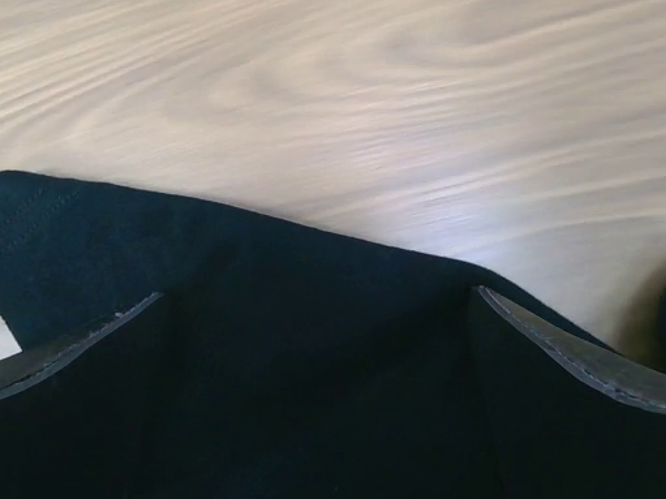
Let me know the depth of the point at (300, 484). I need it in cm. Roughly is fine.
15
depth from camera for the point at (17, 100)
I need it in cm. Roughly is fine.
16
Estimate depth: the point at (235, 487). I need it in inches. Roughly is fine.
6
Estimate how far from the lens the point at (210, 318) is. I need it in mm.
151
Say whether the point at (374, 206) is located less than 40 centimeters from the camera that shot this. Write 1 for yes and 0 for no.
1
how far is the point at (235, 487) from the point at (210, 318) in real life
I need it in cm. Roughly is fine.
5
